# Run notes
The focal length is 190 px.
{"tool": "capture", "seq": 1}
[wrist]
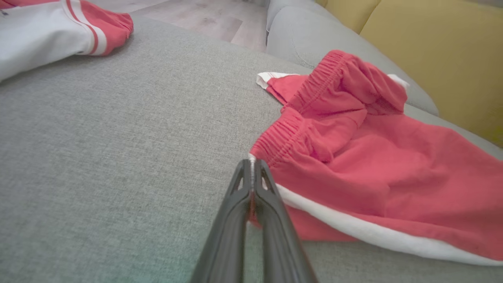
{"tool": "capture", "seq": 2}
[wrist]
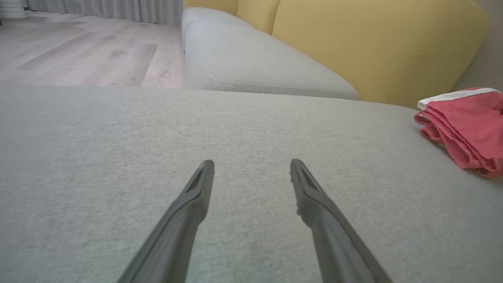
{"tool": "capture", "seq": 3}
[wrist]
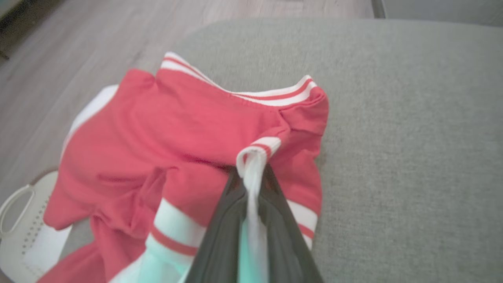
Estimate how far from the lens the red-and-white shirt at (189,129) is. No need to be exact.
5 inches
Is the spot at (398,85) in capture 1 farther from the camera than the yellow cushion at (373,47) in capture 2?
No
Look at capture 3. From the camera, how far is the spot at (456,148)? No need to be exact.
5 inches
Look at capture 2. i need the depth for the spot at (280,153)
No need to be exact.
8 inches
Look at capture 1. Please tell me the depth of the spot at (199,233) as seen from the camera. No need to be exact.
4 inches
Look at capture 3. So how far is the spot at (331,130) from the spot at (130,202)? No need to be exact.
6 inches
